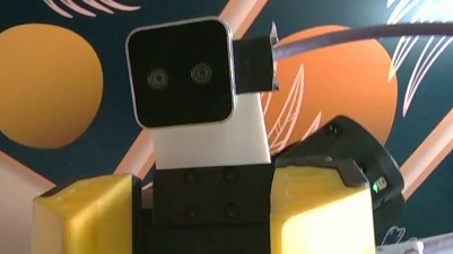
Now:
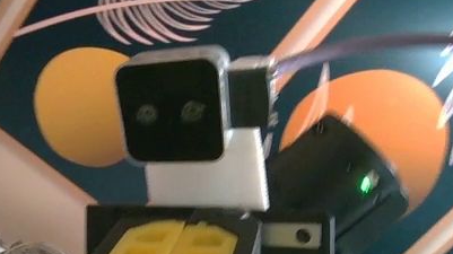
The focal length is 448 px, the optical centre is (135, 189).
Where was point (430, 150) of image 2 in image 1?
[382, 102]
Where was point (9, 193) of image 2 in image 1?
out of view
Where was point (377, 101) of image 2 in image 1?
[327, 58]
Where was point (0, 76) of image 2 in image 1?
out of view
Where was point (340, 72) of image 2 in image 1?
[288, 32]
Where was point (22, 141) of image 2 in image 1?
out of view
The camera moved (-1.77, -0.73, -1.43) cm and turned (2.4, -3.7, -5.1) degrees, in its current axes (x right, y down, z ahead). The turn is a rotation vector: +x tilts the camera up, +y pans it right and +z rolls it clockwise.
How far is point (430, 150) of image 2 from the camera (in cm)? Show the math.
Same point in image 1: (382, 102)
Lens distortion: small
With the camera's turn undone = (382, 102) rotated by (-2.4, 3.7, 5.1) degrees = (426, 143)
Shift in y = 143 - 150 = -7 px, too small to triangulate
Depth by eye ≈ 62.6 cm
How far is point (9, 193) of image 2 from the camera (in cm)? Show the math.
Same point in image 1: out of view, so can't triangulate
Depth by eye ≈ 71.3 cm
